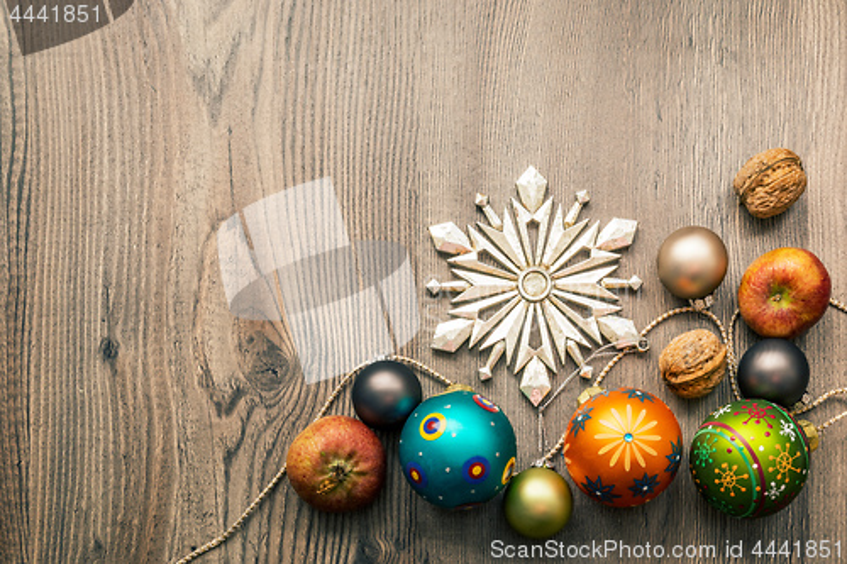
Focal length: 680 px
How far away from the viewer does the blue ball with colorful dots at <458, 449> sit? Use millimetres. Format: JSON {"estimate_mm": 372}
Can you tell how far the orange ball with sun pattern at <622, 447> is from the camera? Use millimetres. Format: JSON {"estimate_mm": 379}
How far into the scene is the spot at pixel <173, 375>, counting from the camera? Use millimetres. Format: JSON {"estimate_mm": 442}
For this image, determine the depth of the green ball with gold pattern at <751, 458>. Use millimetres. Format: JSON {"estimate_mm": 378}
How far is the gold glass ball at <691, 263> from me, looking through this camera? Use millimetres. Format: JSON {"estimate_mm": 419}
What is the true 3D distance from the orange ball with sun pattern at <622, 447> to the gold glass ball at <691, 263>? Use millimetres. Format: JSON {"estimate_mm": 124}
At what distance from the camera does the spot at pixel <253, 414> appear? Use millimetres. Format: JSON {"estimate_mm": 440}
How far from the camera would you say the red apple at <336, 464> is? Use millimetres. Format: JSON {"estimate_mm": 395}
